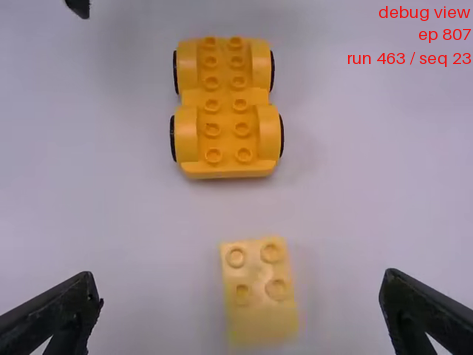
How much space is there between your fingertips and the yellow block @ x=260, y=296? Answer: 4.0 cm
